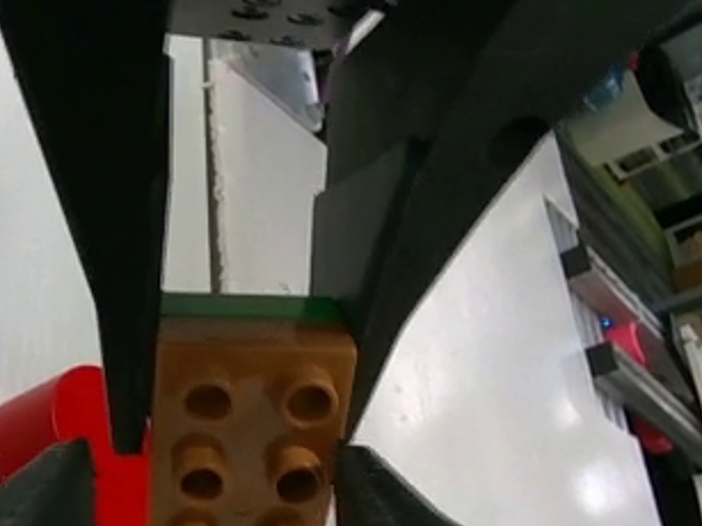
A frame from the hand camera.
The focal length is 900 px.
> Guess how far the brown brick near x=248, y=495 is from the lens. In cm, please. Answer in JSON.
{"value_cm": 14.8}
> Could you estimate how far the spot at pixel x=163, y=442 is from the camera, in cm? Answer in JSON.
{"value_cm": 14.2}
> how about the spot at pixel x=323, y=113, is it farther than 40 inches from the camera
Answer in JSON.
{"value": false}
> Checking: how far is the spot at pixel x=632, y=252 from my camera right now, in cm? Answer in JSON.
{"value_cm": 527.7}
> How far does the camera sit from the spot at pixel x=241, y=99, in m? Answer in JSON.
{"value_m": 0.481}
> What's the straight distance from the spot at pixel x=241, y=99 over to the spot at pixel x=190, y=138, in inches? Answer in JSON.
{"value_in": 2.4}
